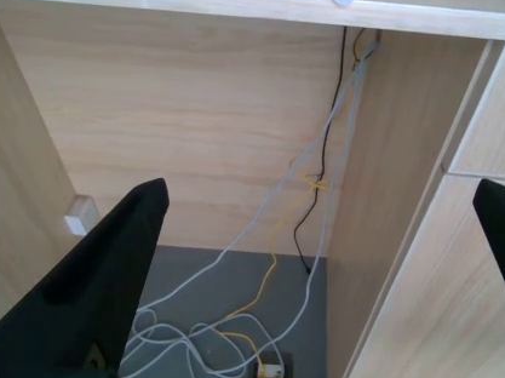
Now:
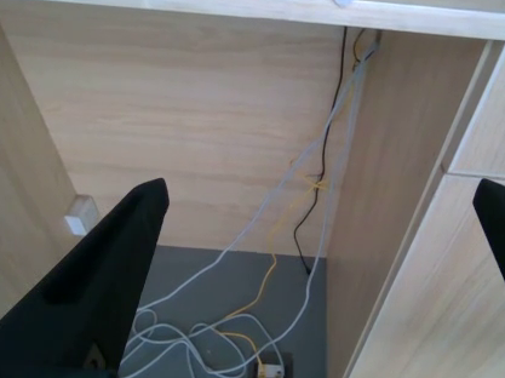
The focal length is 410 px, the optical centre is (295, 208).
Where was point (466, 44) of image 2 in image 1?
[466, 43]
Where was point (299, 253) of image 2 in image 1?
[299, 253]
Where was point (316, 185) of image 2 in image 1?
[316, 185]
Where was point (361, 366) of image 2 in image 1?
[361, 366]
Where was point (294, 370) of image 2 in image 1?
[294, 370]
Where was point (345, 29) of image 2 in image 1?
[345, 29]
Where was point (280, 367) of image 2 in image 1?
[280, 367]
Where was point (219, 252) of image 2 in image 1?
[219, 252]
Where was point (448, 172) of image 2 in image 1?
[448, 172]
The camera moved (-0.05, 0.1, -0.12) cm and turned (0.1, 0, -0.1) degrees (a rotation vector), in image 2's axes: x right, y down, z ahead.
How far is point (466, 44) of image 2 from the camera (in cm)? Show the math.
Match in image 1: (466, 43)
Lens distortion: small
Corrected for the turn = (466, 43) rotated by (-0.1, 0, 0.1) degrees = (466, 44)
Shift in x = 466 − 466 = 0 px, too small to triangulate
Depth by eye ≈ 34.8 cm
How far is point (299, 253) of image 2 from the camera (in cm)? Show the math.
Match in image 1: (299, 253)
Lens distortion: small
Corrected for the turn = (299, 253) rotated by (-0.1, 0, 0.1) degrees = (299, 254)
Shift in y = 254 − 253 = 1 px, too small to triangulate
Depth by eye ≈ 125.5 cm
